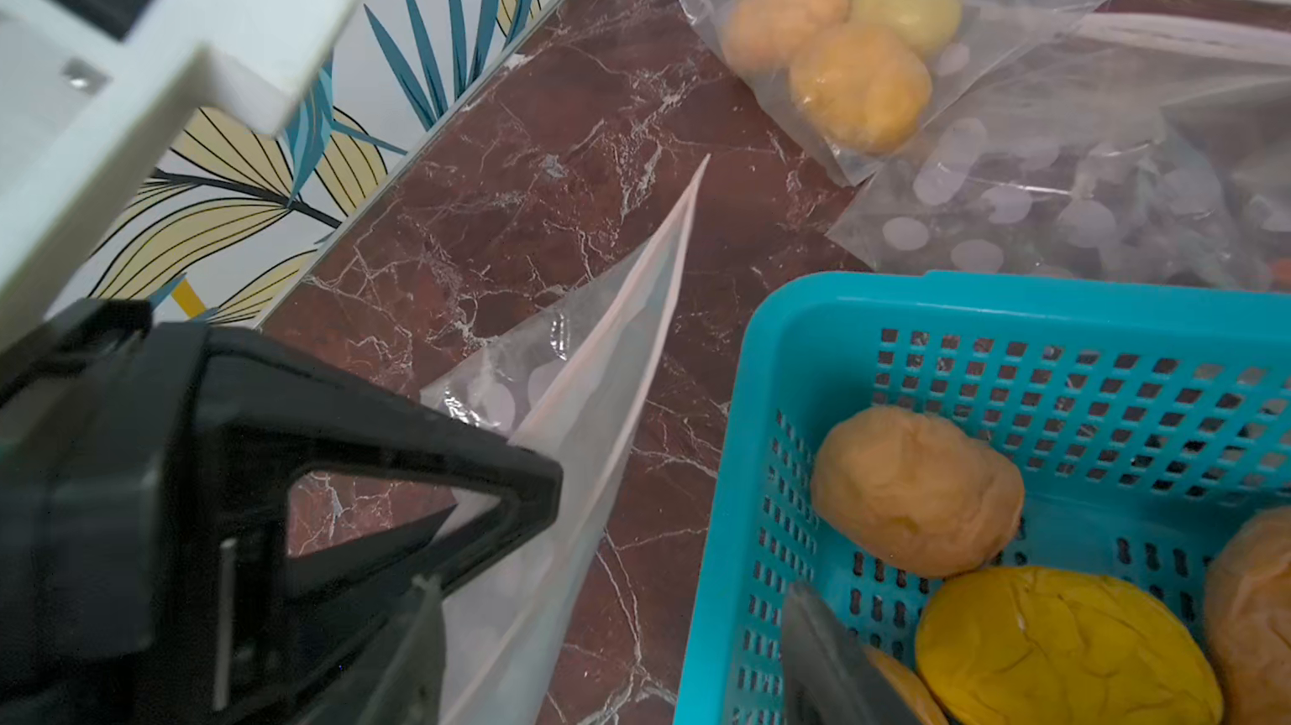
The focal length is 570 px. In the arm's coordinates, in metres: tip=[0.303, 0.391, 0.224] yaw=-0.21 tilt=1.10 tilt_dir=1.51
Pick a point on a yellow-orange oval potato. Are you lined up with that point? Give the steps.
Yellow-orange oval potato: pixel (1060, 660)
Spot straight below the gripper: (705, 661)
Error right in the picture ≈ 0.112 m
Error up in the picture ≈ 0.002 m
Picture right, in the arm's axes = (cos(yaw), sin(yaw)) = (cos(-0.21), sin(-0.21)) = (0.978, -0.208)
Picture up, in the arm's axes = (-sin(yaw), cos(yaw)) = (0.208, 0.978)
Move = error right * picture right + error up * picture up = 0.112 * (0.978, -0.208) + 0.002 * (0.208, 0.978) = (0.110, -0.021) m
New position = tip + move = (0.303, 0.391) + (0.110, -0.021) = (0.413, 0.370) m
Distance to move = sqrt(0.110^2 + (-0.021)^2) = 0.112 m
Lined up (within 0.02 m)? 0.112 >= 0.02, so no
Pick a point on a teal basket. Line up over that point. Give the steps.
Teal basket: pixel (1178, 409)
Spot straight below the gripper: (705, 661)
Error right in the picture ≈ 0.170 m
Error up in the picture ≈ 0.072 m
Picture right, in the arm's axes = (cos(yaw), sin(yaw)) = (cos(-0.21), sin(-0.21)) = (0.978, -0.208)
Picture up, in the arm's axes = (-sin(yaw), cos(yaw)) = (0.208, 0.978)
Move = error right * picture right + error up * picture up = 0.170 * (0.978, -0.208) + 0.072 * (0.208, 0.978) = (0.181, 0.035) m
New position = tip + move = (0.303, 0.391) + (0.181, 0.035) = (0.484, 0.426) m
Distance to move = sqrt(0.181^2 + 0.035^2) = 0.184 m
Lined up before moving (within 0.02 m)? 0.184 >= 0.02, so no
